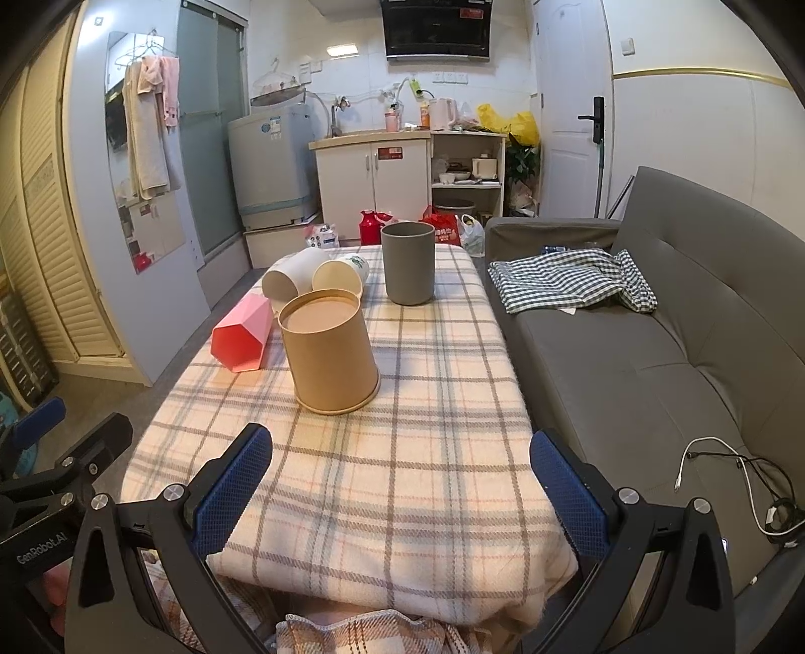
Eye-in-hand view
Horizontal position check: is the pink hexagonal cup at (242, 340) right or left of the grey cup at (408, 269) in the image? -> Left
Versus the grey cup at (408, 269), is the checked cloth at (569, 279) further right or further left in the image? -> Right
Does the checked cloth at (569, 279) lie closer to the camera than the white cup at (290, 277), or farther from it? -> Farther
Is the tan cup at (330, 350) skinnier than 20 cm? Return a boolean. -> True
If the tan cup at (330, 350) were picked up and set down at the checked cloth at (569, 279), which way would it have moved across the image: left or right? -> Right
To put the white cup at (290, 277) where the checked cloth at (569, 279) is, should it go right or left in the photo? -> Right
Does sliding the tan cup at (330, 350) across to the checked cloth at (569, 279) bring it closer to the camera or take it farther from the camera? -> Farther
To be at the cream cup at (340, 277), must the checked cloth at (569, 279) go farther from the camera or closer to it? -> Closer
